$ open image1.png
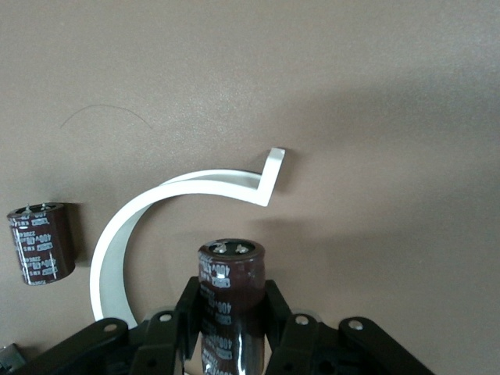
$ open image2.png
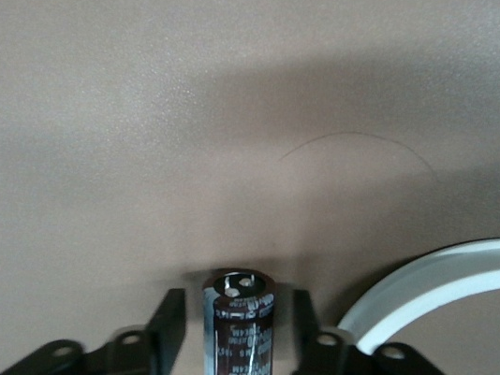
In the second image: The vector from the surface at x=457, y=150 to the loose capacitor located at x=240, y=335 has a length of 4.4 inches.
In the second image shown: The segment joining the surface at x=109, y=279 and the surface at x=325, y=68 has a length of 5.2 inches.
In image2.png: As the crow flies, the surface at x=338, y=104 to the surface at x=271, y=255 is 2.8 inches.
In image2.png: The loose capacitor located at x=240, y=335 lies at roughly 5.4 inches from the camera.
